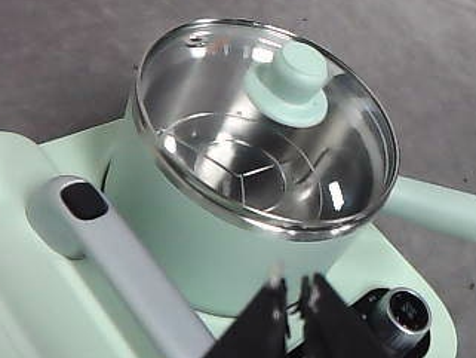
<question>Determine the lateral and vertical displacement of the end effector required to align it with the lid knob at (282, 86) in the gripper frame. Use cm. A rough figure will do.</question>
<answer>left by 1 and down by 3</answer>
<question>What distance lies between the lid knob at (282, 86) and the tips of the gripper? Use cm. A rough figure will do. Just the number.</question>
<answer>24</answer>
